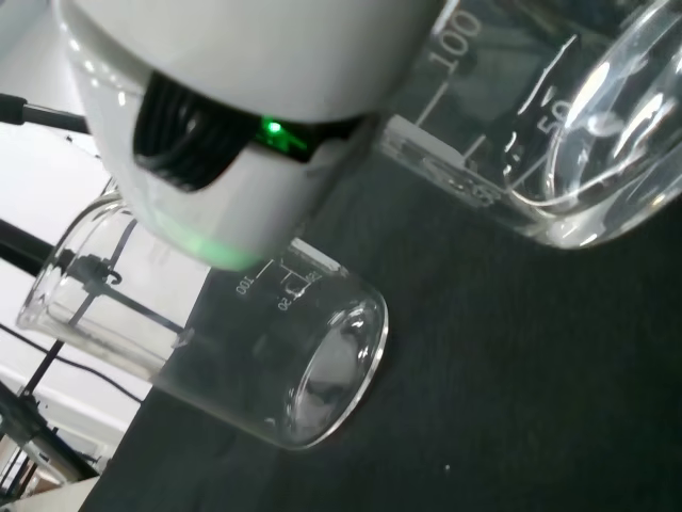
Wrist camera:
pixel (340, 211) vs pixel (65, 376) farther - Pixel (65, 376)
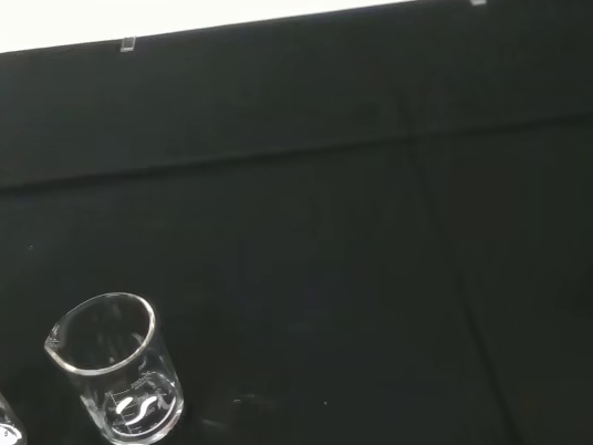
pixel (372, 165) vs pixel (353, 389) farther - Pixel (372, 165)
